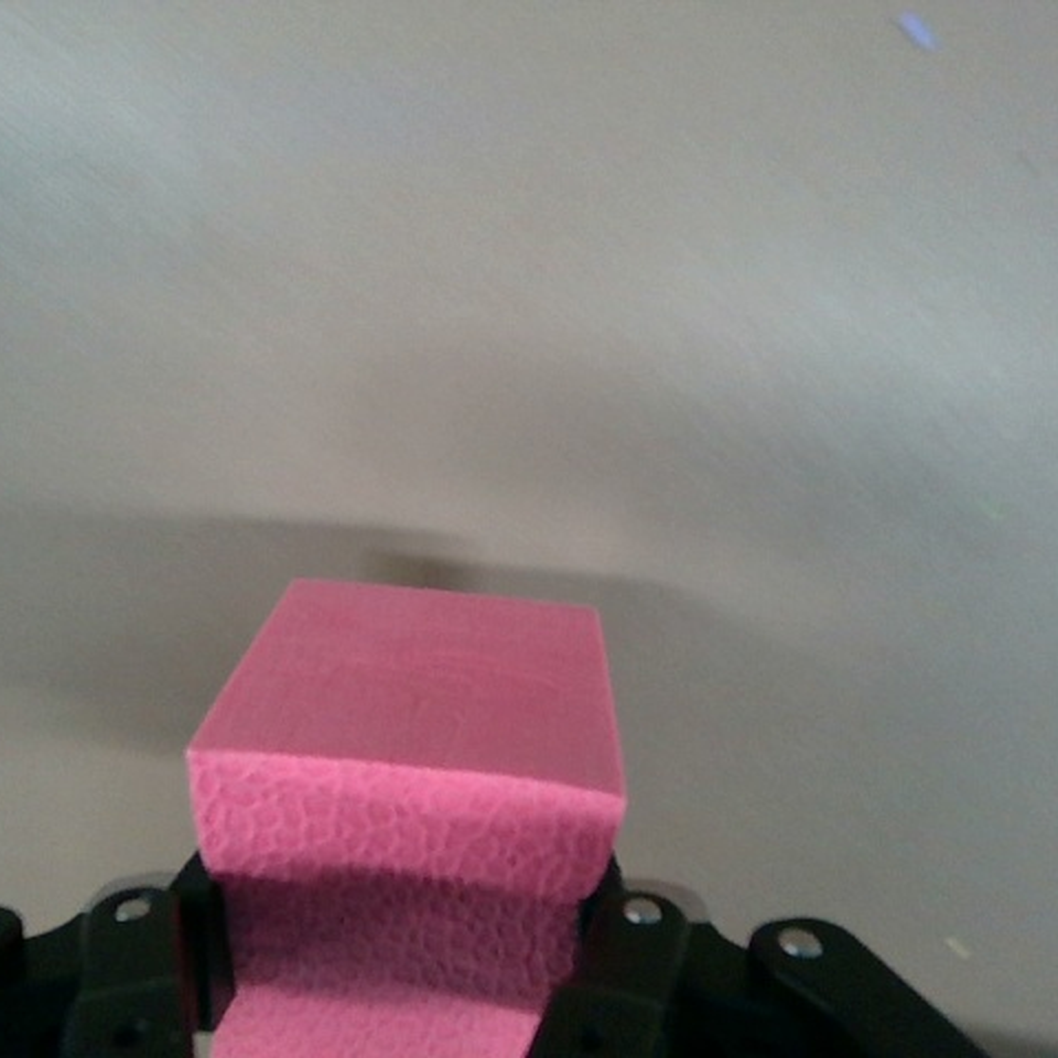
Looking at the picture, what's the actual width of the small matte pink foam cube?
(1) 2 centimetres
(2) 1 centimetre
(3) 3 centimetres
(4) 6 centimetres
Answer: (4)
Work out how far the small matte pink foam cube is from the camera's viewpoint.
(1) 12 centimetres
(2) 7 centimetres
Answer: (1)
